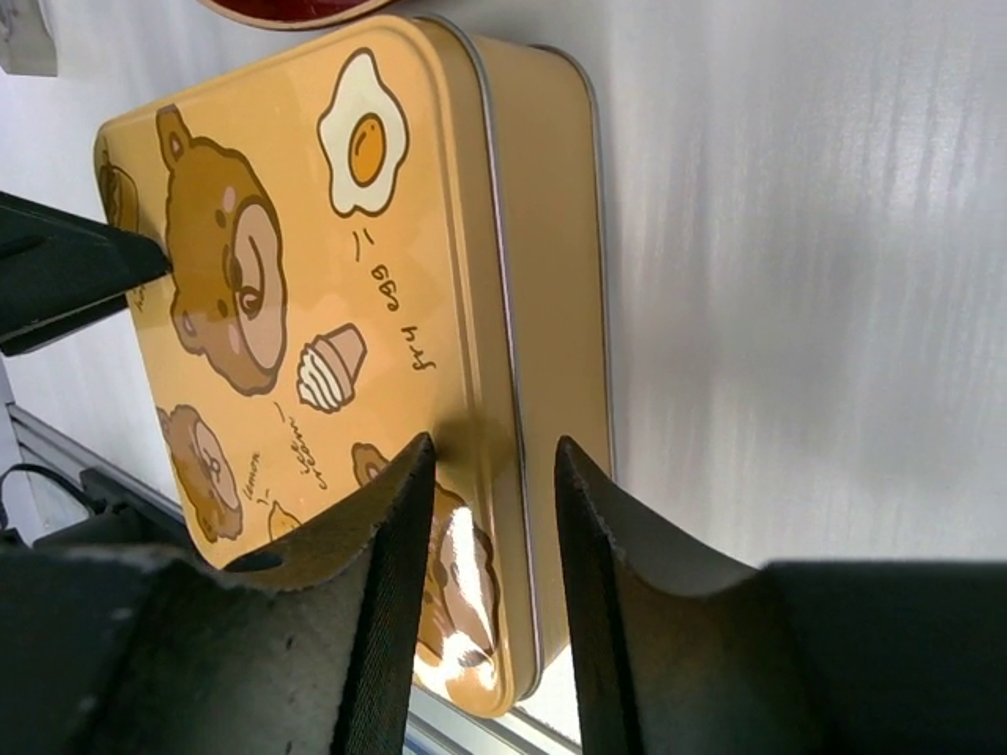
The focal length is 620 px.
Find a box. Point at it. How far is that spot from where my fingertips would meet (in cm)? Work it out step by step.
Where the fingertips would meet: at (494, 451), depth ≈ 14.9 cm
Box: at (368, 200), depth ≈ 14.2 cm
Ahead = object depth - fingertip depth = 14.2 - 14.9 = -0.7 cm
Right of the fingertips ≈ -2.9 cm
Down from the fingertips ≈ -5.9 cm
Total distance = √(ahead² + right² + down²) = √((-0.7)² + (-2.9)² + (-5.9)²) = 6.6 cm
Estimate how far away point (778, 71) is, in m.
0.136
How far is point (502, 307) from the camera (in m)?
0.141
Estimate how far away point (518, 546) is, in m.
0.153
